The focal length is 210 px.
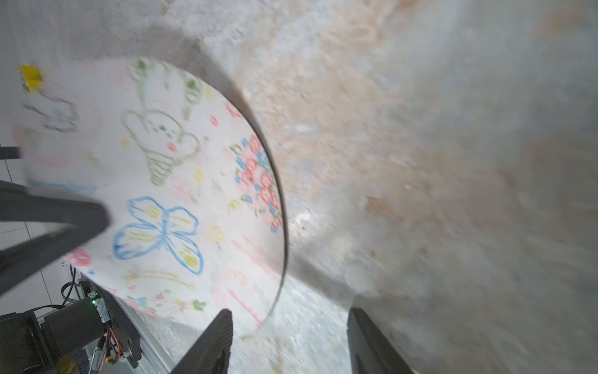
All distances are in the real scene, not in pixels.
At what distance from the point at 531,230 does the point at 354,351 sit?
7.1 cm

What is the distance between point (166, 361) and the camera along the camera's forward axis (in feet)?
0.854

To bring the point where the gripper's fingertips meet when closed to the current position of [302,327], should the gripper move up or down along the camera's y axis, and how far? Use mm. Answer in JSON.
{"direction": "down", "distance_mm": 18}

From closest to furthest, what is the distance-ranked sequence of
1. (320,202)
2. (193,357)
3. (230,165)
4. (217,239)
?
1. (193,357)
2. (320,202)
3. (230,165)
4. (217,239)

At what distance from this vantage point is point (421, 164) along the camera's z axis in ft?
0.227

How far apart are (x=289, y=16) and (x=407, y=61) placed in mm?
49

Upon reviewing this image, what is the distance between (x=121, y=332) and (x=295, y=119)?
0.401 m

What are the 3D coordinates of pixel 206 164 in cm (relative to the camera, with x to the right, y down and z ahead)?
(-5.1, -1.7, 12.6)

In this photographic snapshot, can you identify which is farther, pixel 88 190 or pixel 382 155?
pixel 88 190

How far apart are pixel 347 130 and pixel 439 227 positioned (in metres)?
0.045

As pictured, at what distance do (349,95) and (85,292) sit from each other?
0.515 m

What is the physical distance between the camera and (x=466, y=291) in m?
0.070

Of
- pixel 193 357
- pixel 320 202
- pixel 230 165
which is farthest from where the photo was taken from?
pixel 230 165

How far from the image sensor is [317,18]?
77mm

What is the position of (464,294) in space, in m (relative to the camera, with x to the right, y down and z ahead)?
(0.058, 0.031, 0.070)

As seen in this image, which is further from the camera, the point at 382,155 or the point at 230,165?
the point at 230,165

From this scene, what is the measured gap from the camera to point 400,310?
8.4 cm

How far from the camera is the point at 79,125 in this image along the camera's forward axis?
0.415ft

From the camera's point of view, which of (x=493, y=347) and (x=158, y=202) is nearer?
(x=493, y=347)

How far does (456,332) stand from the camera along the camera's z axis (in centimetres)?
7.4

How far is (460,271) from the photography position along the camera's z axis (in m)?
0.070

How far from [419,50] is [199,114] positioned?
0.108 m

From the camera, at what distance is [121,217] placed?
0.148 m

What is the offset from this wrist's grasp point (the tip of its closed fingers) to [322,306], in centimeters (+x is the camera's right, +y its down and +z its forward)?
(1.5, 0.2, 1.1)

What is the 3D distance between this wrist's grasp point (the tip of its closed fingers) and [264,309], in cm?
4.2

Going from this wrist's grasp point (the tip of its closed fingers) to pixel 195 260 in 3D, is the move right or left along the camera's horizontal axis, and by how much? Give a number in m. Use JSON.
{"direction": "left", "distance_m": 0.072}

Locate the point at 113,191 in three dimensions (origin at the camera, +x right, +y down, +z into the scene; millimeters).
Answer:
(-122, -2, 144)
